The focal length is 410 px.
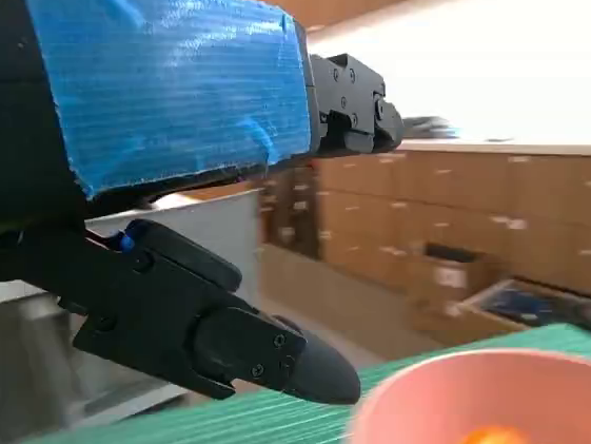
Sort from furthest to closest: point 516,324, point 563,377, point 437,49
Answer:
point 437,49 → point 516,324 → point 563,377

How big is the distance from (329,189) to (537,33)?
1.461 metres

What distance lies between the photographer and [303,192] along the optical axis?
305.7 centimetres

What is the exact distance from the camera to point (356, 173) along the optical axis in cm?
252.6

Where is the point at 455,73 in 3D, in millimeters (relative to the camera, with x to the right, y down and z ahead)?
(807, -748, 2058)

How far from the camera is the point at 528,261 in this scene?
1.644 meters

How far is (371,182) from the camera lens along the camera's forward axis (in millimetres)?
2421

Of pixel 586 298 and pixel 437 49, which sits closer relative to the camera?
pixel 586 298

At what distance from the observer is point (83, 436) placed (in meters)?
0.352

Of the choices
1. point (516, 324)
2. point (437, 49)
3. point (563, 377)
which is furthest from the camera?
point (437, 49)

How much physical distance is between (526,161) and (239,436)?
1657mm

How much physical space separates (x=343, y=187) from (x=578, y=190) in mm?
1392

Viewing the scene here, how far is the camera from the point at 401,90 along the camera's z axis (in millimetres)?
2374

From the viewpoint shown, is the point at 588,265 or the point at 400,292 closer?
the point at 588,265

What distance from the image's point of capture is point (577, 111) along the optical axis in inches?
63.34

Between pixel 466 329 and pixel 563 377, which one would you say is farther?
pixel 466 329

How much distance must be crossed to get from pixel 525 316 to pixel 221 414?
142.6 centimetres

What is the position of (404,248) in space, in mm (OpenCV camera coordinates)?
(595, 145, 2241)

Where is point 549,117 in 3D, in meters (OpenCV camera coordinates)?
(1.075, -0.442, 1.706)

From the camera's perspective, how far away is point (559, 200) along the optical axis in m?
1.514

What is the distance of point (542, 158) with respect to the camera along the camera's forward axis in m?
1.560

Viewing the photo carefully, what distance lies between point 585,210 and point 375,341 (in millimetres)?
983

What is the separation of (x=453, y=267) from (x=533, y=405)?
1.609 metres
